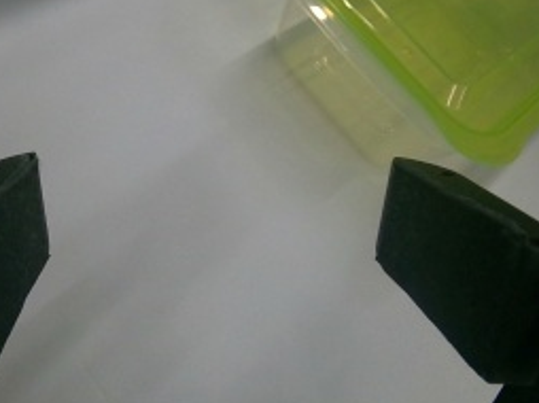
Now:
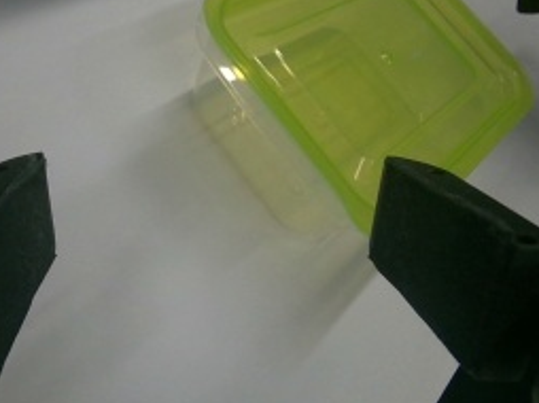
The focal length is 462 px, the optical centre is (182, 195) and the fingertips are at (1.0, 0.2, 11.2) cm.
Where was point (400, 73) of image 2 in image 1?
[489, 1]
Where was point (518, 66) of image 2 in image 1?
out of view
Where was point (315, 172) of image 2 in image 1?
[411, 101]
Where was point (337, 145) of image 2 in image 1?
[430, 75]
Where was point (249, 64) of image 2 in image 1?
[338, 2]
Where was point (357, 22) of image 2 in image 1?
out of view
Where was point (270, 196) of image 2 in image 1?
[356, 136]
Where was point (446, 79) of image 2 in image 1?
out of view
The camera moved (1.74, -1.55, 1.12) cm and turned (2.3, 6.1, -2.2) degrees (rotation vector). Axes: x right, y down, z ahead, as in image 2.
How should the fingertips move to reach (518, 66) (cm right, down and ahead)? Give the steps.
In image 1: out of view, so can't triangulate
Depth ≈ 21.0 cm
Right of the camera ≈ 15.5 cm
Down from the camera ≈ -5.9 cm
From the fingertips = (right, down, depth) - fingertips = (15.5, -5.9, 21.0) - (1.0, 0.2, 11.2) = (14.5, -6.1, 9.8) cm
Between the fingers? no
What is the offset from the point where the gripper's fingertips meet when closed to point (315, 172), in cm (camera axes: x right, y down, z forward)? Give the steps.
In image 1: (411, 101)
Lens distortion: small
Without the rotation = (411, 101) rotated by (-2.3, -6.1, 2.2) degrees = (354, 131)
Parallax in y = 131 - 172 = -41 px
Pixels from centre = 131 - 195 = -64 px
Depth = (focal length · move down - pixels from centre · move ahead) / parallax = (462 · (-1.55) - (-64) · 1.12) / (-41) = (-716.1 - (-71.68)) / (-41) = -644.42 / (-41) = 15.7 cm
Right of the camera = (x - centre x) · depth / focal length = (315 - 182) · 15.7 / 462 = 4.5 cm
Down from the camera = (y - centre y) · depth / focal length = (172 - 195) · 15.7 / 462 = -0.8 cm
From the fingertips = (right, down, depth) - fingertips = (4.5, -0.8, 15.7) - (1.0, 0.2, 11.2) = (3.5, -1.0, 4.5) cm
Between the fingers? no
